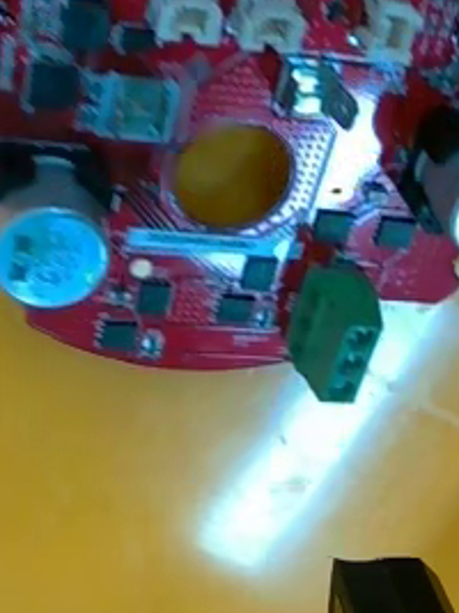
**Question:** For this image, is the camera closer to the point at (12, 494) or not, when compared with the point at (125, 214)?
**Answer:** No

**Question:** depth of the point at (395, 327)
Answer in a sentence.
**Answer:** Measured from the camera, the point at (395, 327) is 16.3 centimeters away.

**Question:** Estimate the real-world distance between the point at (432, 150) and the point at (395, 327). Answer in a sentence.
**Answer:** The straight-line distance between the point at (432, 150) and the point at (395, 327) is 4.1 centimeters.

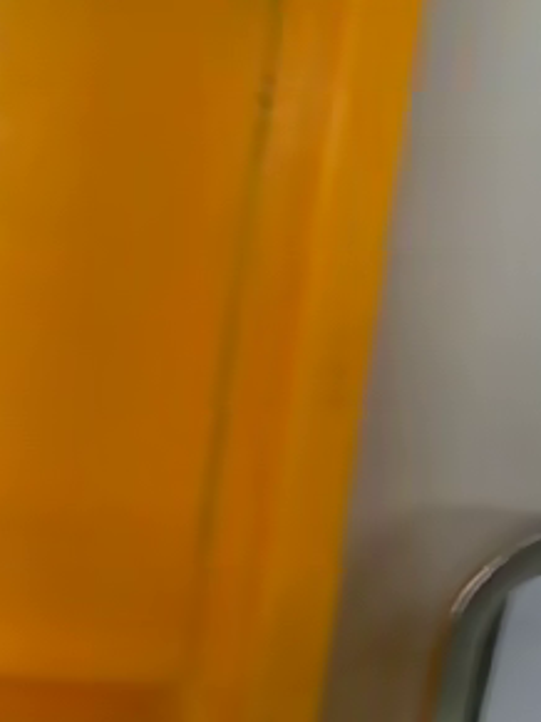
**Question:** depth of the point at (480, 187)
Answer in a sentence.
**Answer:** Measured from the camera, the point at (480, 187) is 28.1 centimeters away.

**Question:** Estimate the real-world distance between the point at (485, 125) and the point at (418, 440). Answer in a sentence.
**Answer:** The straight-line distance between the point at (485, 125) and the point at (418, 440) is 9.1 centimeters.

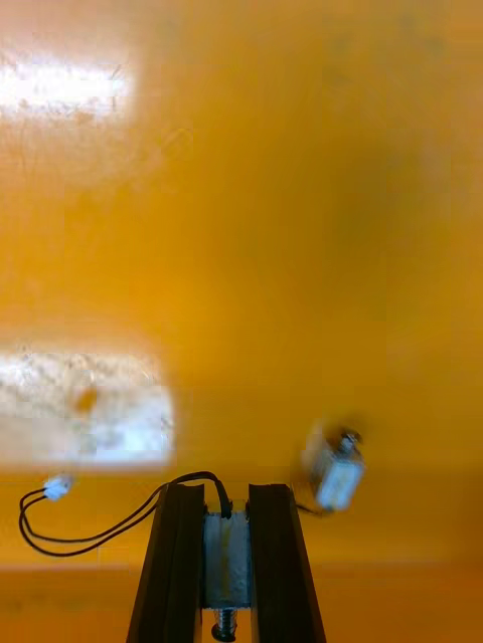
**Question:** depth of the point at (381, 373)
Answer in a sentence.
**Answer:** Measured from the camera, the point at (381, 373) is 12.2 centimeters away.

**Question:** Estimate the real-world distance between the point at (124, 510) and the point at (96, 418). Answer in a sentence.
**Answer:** The straight-line distance between the point at (124, 510) and the point at (96, 418) is 4.3 centimeters.

